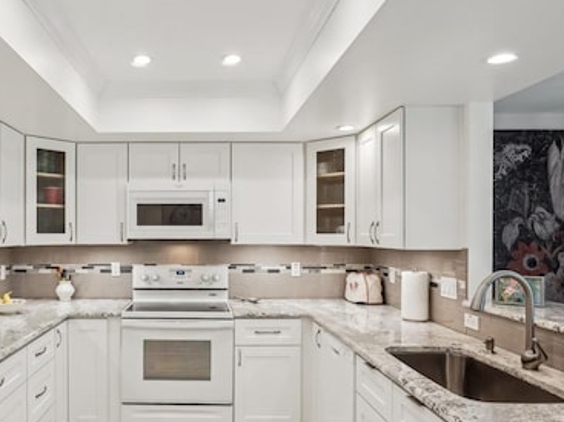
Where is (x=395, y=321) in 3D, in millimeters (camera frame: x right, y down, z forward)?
(666, 680, 2871)

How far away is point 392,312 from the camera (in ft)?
10.6

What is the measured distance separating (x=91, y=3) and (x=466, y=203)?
85.0 inches

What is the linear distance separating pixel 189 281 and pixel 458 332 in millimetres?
1863

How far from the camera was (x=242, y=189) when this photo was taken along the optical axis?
3.51 meters

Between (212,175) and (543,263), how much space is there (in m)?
2.57

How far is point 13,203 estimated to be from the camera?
9.01ft

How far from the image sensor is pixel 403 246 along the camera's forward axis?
2.71 meters

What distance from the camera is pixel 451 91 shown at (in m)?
2.51

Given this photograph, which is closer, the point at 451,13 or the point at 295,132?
the point at 451,13

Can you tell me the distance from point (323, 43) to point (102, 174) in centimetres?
196

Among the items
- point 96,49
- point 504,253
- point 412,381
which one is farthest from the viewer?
point 504,253

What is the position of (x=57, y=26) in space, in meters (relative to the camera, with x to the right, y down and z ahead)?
(-1.09, -0.89, 2.12)

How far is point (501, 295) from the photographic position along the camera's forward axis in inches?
97.1

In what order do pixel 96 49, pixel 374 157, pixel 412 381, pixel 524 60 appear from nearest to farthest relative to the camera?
1. pixel 412 381
2. pixel 524 60
3. pixel 96 49
4. pixel 374 157

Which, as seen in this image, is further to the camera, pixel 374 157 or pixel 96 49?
pixel 374 157

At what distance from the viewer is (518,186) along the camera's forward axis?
3.84 meters

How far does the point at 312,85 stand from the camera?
2.40 meters

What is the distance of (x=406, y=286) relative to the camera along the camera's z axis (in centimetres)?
292

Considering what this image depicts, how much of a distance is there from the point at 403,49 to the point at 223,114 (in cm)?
159

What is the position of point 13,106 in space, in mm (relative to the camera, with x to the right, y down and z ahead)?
(-1493, -587, 2360)

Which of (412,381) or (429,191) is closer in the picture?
(412,381)

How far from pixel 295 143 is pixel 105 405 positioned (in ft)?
7.76
